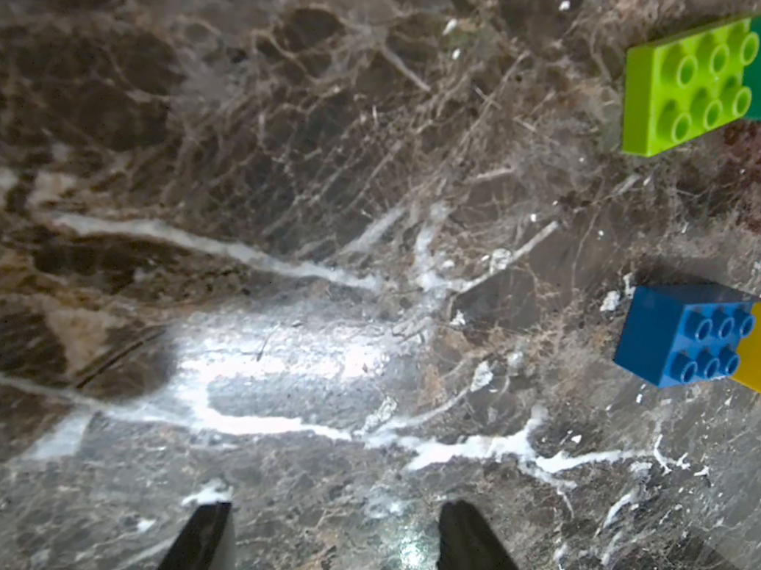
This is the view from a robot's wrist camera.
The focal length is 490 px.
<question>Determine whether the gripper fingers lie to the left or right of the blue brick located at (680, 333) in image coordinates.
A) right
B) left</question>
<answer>B</answer>
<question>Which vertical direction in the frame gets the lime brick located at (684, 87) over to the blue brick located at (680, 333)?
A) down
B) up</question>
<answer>A</answer>
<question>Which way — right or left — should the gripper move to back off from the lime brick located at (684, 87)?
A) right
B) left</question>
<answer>B</answer>
